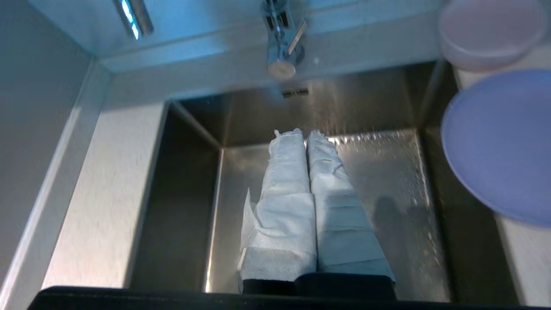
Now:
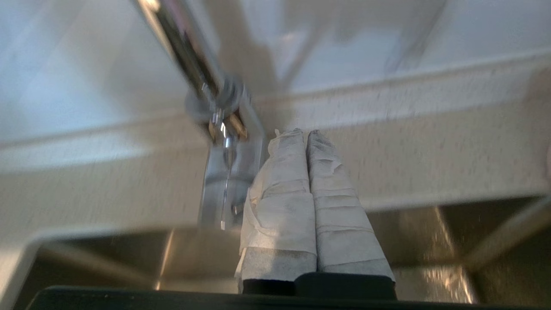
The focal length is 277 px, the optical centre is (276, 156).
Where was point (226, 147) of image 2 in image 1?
[277, 30]
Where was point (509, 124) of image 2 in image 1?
[431, 23]
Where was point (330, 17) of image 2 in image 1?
out of view
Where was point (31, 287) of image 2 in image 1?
[168, 124]
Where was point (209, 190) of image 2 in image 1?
[270, 50]
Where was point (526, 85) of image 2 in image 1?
out of view
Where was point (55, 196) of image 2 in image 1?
[174, 78]
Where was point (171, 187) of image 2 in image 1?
[242, 68]
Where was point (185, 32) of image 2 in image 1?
out of view
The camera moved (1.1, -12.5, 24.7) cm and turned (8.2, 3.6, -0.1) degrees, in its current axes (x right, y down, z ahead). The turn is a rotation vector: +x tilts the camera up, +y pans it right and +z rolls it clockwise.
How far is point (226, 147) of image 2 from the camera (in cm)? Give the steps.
Same point in image 1: (277, 30)
Lens distortion: small
With the camera's turn undone = (277, 30) rotated by (-8.2, -3.6, 0.1) degrees = (260, 75)
Disparity in y = 75 − 147 = -72 px
Pixels from centre = 75 − 156 = -81 px
Depth = (focal length × move down − pixels from centre × move ahead) ÷ disparity = (277 × (-12.5) − (-81) × 24.7) ÷ (-72) = (-3462.5 − (-2000.7)) ÷ (-72) = -1461.8 ÷ (-72) = 20.3 cm
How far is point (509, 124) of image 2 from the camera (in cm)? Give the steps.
Same point in image 1: (431, 23)
Lens distortion: small
With the camera's turn undone = (431, 23) rotated by (-8.2, -3.6, 0.1) degrees = (402, 72)
Disparity in x = 402 − 509 = -107 px
Pixels from centre = 402 − 276 = 126 px
Depth = (focal length × move right − pixels from centre × move ahead) ÷ disparity = (277 × 1.1 − 126 × 24.7) ÷ (-107) = (304.7 − 3112.2) ÷ (-107) = -2807.5 ÷ (-107) = 26.2 cm
